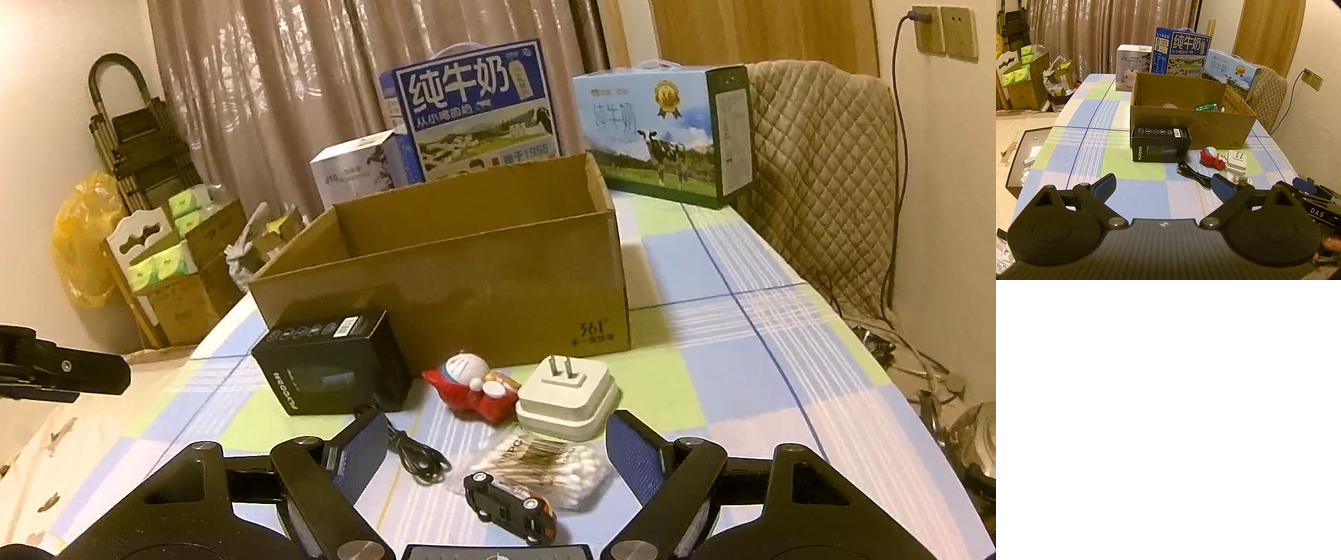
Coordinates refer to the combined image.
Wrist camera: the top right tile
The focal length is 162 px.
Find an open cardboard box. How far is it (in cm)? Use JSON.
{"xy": [1190, 127], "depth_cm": 38.2}
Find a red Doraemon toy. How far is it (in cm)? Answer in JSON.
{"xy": [1211, 155], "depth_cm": 37.6}
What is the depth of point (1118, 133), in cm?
44.6
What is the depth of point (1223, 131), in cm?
40.6
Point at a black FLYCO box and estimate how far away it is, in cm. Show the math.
Pixel: (1161, 143)
Edges: (1130, 143), (1189, 146)
Span in pixels = √((1189 - 1130)² + (146 - 143)²) = 59 px
True span ≈ 13.0 cm
Depth = focal length × true span / span in pixels = 162 × 13.0 / 59 = 35.7 cm
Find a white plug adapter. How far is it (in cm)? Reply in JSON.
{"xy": [1236, 163], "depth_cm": 38.2}
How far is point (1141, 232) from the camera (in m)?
0.053
